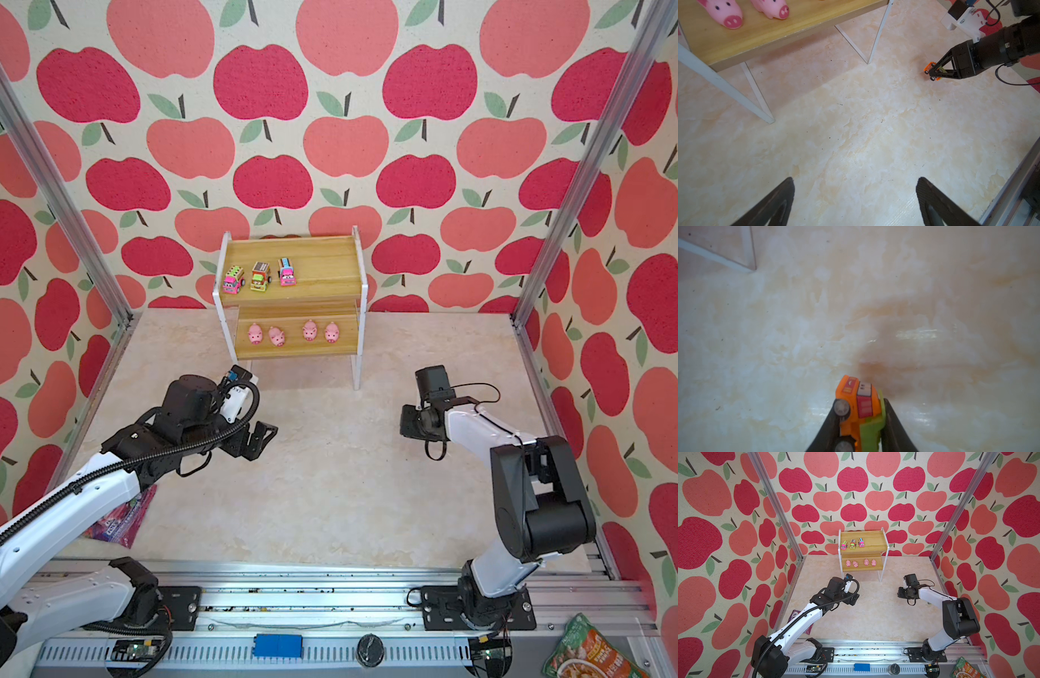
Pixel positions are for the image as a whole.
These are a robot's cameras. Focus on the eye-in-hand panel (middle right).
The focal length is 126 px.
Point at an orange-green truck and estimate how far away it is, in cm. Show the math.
Position in the image: (858, 408)
Endpoints: (835, 413), (885, 413)
Span in pixels = 885 - 835 = 50 px
Real span ≈ 2.9 cm
Depth = focal length * real span / span in pixels = 126 * 2.9 / 50 = 7.3 cm
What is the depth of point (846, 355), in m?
0.13
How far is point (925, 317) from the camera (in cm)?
11.2
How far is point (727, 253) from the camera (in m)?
0.15
